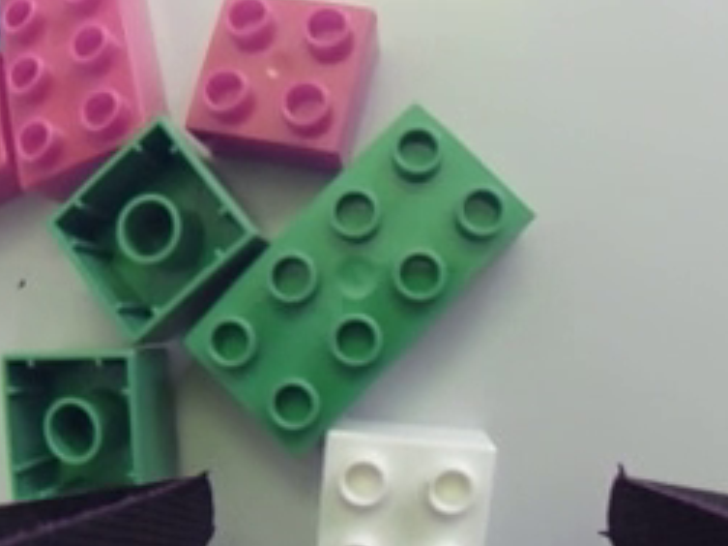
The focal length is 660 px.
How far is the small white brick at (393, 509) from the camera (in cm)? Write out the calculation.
True size ≈ 3.1 cm
Endpoints: (321, 504), (488, 517)
Size in pixels = √((488 - 321)² + (517 - 504)²) = 168 px
Distance = focal length · true size / size in pixels = 660 · 3.1 / 168 = 12.2 cm
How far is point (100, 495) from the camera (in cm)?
8.5
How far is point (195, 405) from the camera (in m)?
0.14
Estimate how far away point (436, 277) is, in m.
0.12
